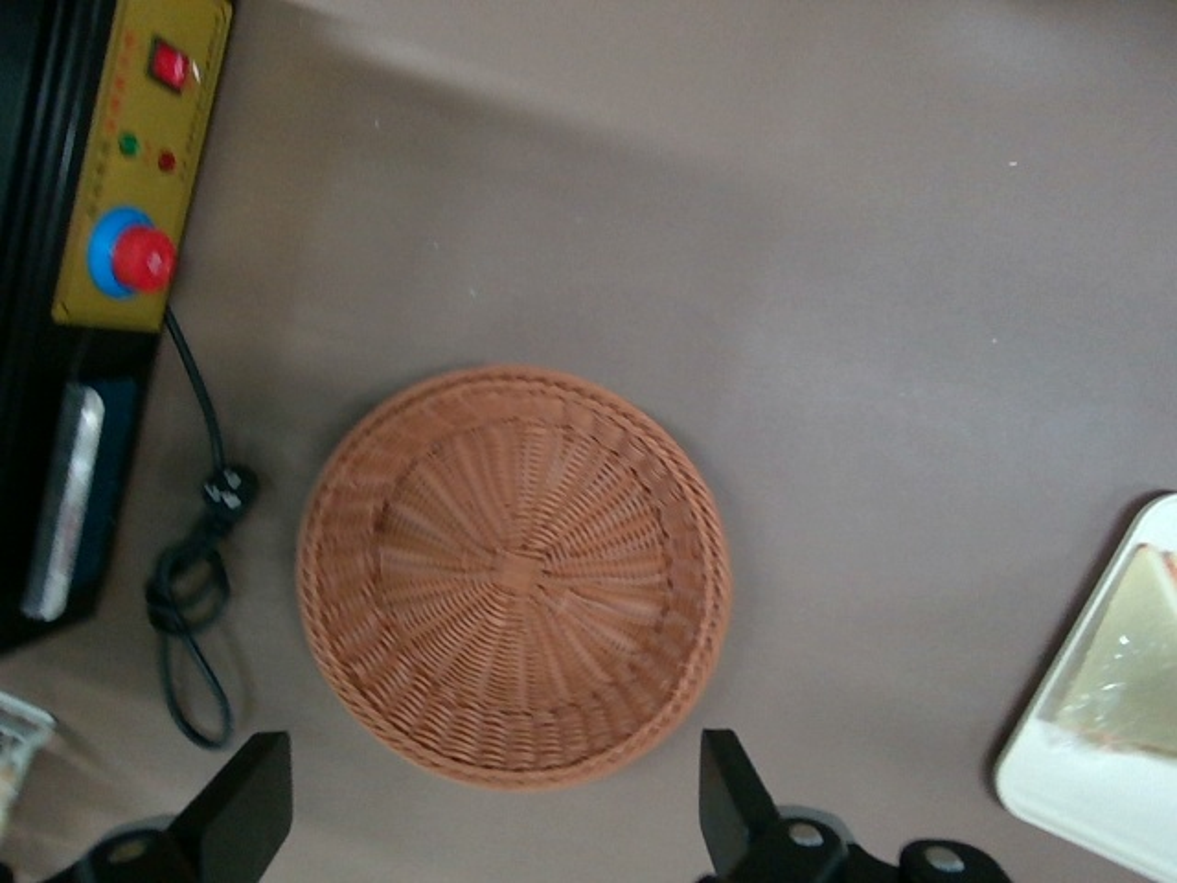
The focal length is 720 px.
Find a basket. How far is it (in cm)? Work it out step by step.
Position in the image: (517, 578)
Edge pixels: (298, 577), (729, 577)
Span in the image = 729 - 298 = 431 px
Physical span ≈ 29.1 cm
Depth = focal length * physical span / span in the image = 720 * 29.1 / 431 = 48.6 cm
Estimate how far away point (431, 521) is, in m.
0.520
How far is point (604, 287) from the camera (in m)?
0.510
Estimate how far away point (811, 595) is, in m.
0.524
